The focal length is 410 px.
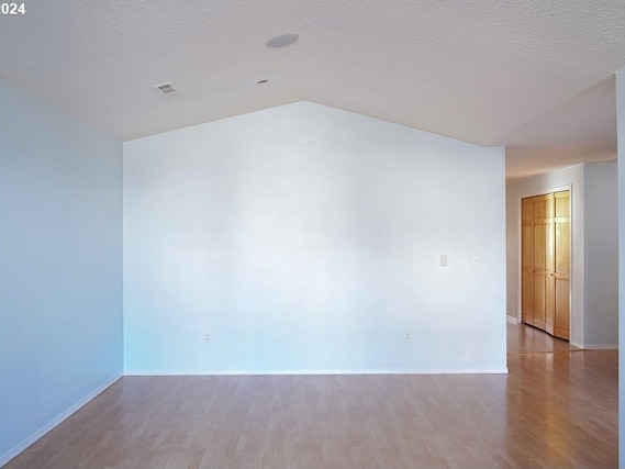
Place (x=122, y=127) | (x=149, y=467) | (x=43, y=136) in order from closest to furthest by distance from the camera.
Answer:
(x=149, y=467) → (x=43, y=136) → (x=122, y=127)

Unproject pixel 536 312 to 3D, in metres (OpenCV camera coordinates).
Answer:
(3.69, 1.28, 6.65)

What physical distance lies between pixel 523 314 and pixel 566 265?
66.3 inches

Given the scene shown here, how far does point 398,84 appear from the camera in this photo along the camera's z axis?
3.32 meters

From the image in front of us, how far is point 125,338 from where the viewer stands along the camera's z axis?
4.46m

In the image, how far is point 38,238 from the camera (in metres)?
3.05

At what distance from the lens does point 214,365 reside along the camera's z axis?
14.6ft

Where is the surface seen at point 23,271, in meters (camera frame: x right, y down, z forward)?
(-1.98, 0.26, 2.88)

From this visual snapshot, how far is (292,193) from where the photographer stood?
14.7ft

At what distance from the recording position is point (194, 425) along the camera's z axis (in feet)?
10.5

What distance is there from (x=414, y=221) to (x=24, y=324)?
11.6 ft

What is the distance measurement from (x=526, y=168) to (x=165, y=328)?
5149mm

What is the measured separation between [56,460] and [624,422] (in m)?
3.50

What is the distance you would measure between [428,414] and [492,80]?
2.61 m

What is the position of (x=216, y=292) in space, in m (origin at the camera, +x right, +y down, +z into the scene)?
(-1.03, 0.63, 4.46)

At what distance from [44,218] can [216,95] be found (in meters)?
1.68

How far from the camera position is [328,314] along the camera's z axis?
4442 mm

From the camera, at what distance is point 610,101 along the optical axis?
285cm

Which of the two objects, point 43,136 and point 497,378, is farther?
point 497,378

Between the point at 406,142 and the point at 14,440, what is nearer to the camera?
the point at 14,440

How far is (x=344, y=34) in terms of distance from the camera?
2.66 metres

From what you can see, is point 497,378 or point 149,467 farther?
point 497,378

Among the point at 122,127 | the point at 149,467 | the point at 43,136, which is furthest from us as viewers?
the point at 122,127
